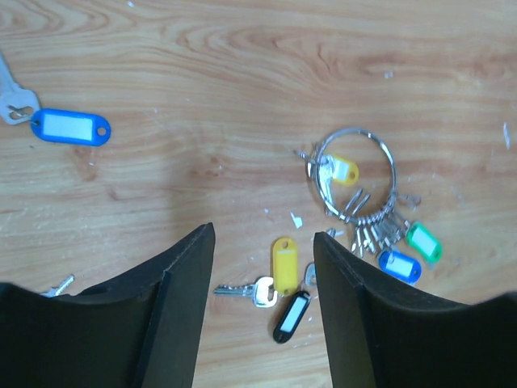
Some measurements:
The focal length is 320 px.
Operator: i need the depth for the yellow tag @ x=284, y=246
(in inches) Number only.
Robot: 10.4
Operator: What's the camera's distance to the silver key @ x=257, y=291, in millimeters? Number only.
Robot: 258
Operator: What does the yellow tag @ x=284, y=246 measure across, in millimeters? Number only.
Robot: 21
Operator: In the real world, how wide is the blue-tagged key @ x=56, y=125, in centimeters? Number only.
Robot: 2.2
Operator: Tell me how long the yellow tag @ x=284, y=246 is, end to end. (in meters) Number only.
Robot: 0.048
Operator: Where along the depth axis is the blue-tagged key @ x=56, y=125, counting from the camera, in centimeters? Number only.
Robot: 21.3
